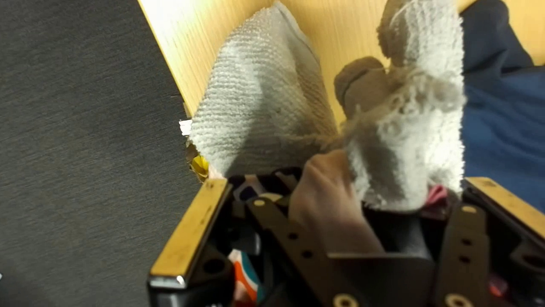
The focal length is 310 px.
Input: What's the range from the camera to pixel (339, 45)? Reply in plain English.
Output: Looks like 322 millimetres.
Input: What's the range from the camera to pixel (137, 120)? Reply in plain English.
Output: Looks like 1098 millimetres.
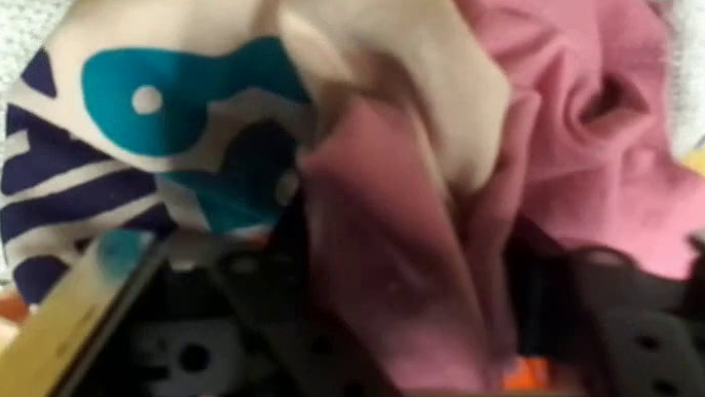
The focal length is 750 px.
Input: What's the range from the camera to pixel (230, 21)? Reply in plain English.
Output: Looks like 142 millimetres.
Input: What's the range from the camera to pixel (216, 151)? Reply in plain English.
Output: Looks like 153 millimetres.
